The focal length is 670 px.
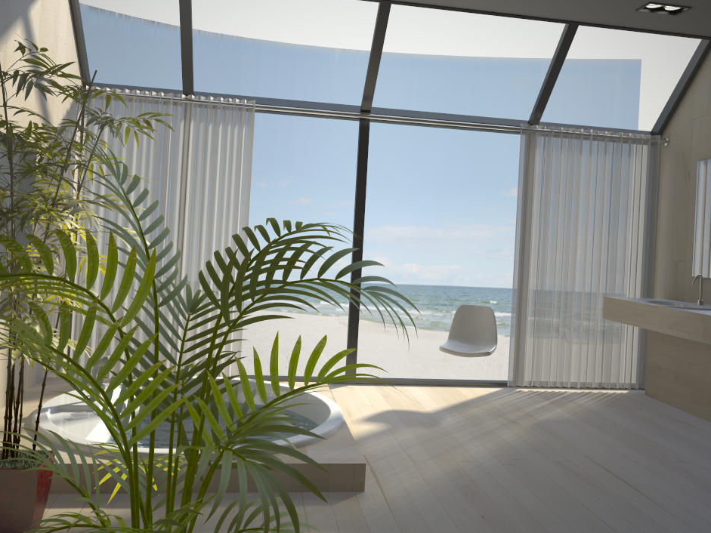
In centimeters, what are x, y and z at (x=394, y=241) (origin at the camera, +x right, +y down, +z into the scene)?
(90, -57, 1555)

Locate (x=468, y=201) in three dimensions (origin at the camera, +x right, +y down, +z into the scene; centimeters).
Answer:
(263, -150, 1545)

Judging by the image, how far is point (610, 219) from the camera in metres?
5.41

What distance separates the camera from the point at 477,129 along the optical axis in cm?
528

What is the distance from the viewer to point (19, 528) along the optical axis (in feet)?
7.80

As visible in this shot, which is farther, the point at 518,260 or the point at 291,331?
the point at 291,331

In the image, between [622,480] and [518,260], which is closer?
[622,480]

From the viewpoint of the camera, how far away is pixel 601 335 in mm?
5388

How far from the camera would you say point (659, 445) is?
3.99 m

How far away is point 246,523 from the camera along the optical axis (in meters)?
1.43

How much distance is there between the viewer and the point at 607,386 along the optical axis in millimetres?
5419

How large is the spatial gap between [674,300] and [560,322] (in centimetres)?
88

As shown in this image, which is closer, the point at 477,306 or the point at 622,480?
the point at 622,480

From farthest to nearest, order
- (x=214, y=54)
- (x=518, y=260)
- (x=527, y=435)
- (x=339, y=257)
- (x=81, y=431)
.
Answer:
(x=214, y=54)
(x=518, y=260)
(x=527, y=435)
(x=81, y=431)
(x=339, y=257)

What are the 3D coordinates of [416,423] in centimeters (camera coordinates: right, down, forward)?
(38, 97, 420)

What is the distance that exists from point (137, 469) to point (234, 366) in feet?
12.0

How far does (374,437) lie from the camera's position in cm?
385

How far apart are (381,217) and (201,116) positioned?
10804mm

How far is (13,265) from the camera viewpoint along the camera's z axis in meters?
2.32

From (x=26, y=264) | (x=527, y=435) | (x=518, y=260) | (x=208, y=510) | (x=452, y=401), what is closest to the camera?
(x=26, y=264)

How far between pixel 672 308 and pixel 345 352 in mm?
3820

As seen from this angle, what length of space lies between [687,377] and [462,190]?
10.9m

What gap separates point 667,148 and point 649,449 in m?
2.66
